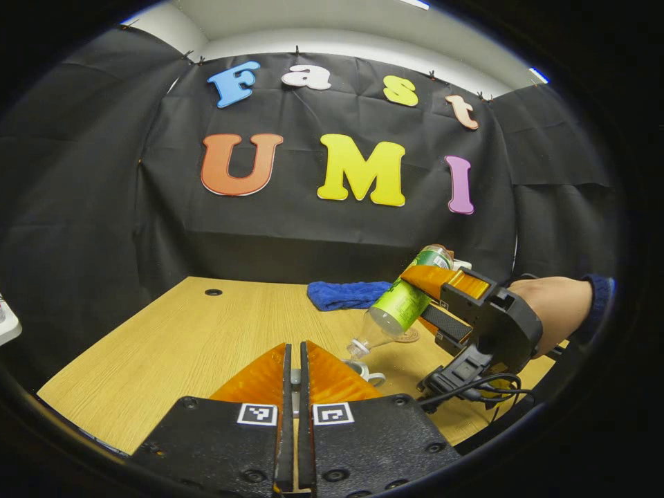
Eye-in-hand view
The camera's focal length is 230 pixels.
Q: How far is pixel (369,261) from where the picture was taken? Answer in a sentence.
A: The depth is 77.6 cm.
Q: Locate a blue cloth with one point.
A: (345,294)
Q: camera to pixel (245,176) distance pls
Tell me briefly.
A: Around 67.8 cm.
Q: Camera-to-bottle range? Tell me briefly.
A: Depth: 22.7 cm.
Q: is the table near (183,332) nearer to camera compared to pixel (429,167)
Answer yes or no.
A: Yes
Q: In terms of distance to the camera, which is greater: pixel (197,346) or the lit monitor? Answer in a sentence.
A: This image doesn't seem to have a lit monitor in it.
